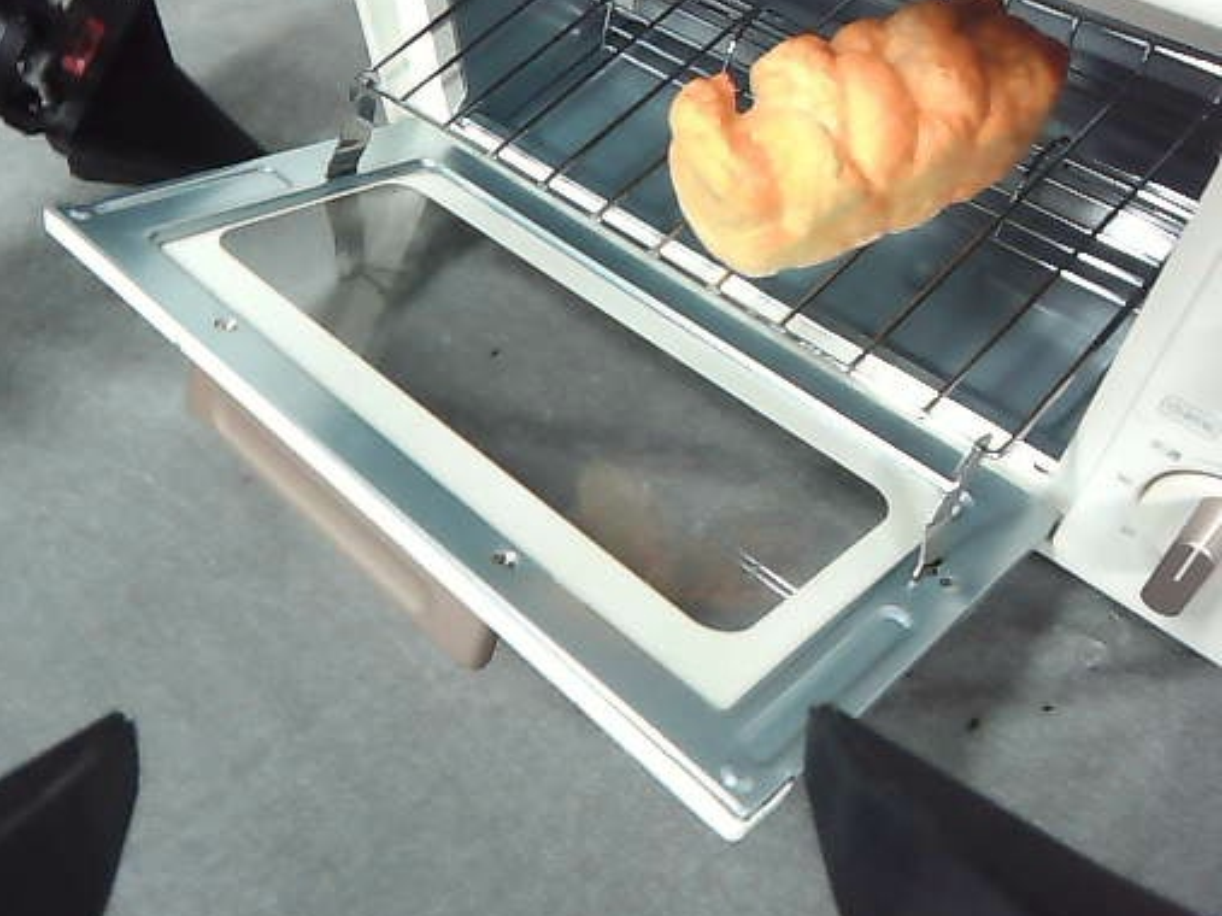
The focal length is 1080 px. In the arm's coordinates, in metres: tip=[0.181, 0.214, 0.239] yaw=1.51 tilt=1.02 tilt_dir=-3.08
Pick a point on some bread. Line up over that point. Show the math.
Bread: pixel (873, 128)
Going straight down, the gripper lands: below the image
Offset right in the image: about 0.092 m
Offset up in the image: about 0.200 m
Image right, in the arm's axes = (cos(yaw), sin(yaw)) = (cos(1.51), sin(1.51)) = (0.061, 0.998)
Image up, in the arm's axes = (-sin(yaw), cos(yaw)) = (-0.998, 0.061)
Move = offset right * image right + offset up * image up = 0.092 * (0.061, 0.998) + 0.200 * (-0.998, 0.061) = (-0.194, 0.104) m
New position = tip + move = (0.181, 0.214) + (-0.194, 0.104) = (-0.013, 0.318) m
Length of the move = sqrt((-0.194)^2 + 0.104^2) = 0.220 m
Lined up before moving (within 0.02 m)? 0.220 >= 0.02, so no
